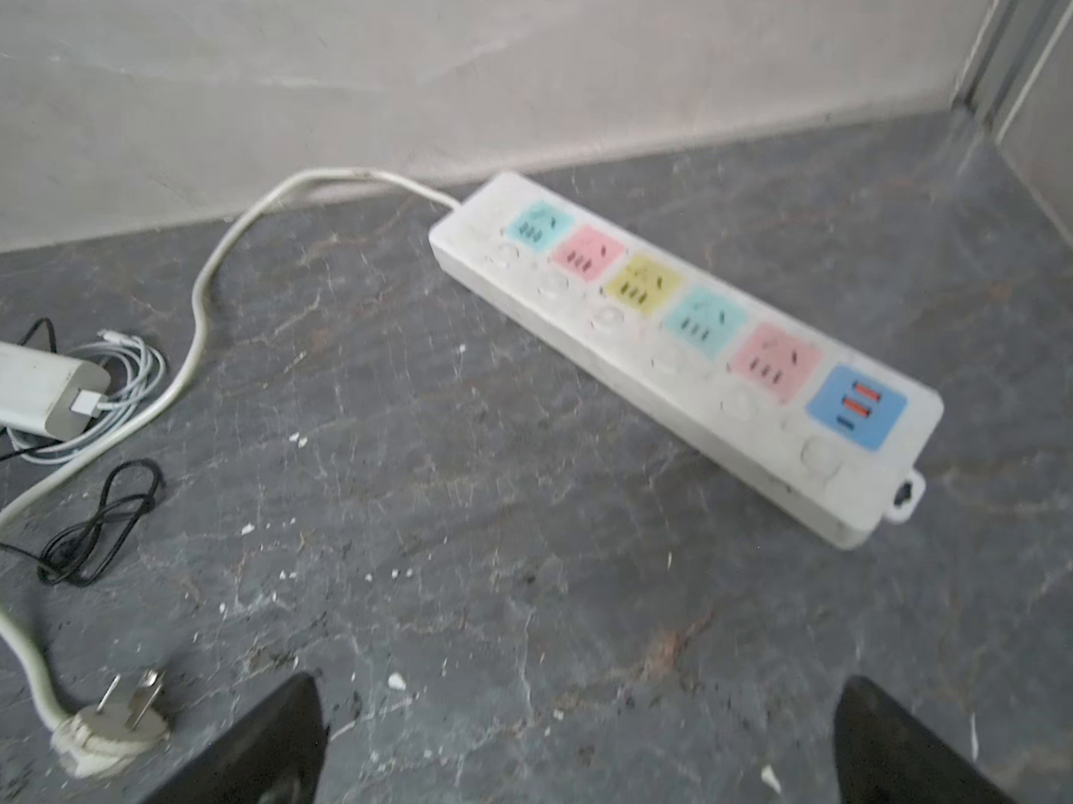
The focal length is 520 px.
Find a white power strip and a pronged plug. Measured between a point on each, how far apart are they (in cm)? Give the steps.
White power strip: at (683, 339), depth ≈ 27.6 cm
Pronged plug: at (115, 728), depth ≈ 22.5 cm
Difference in the image plane ≈ 30.4 cm
Depth difference = 27.6 − 22.5 = 5.1 cm
Straight-line distance = √(difference in the image plane² + depth difference²) = √(30.4² + 5.1²) = 30.8 cm
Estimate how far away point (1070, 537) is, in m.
0.229
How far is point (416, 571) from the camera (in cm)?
25.8
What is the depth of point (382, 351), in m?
0.334
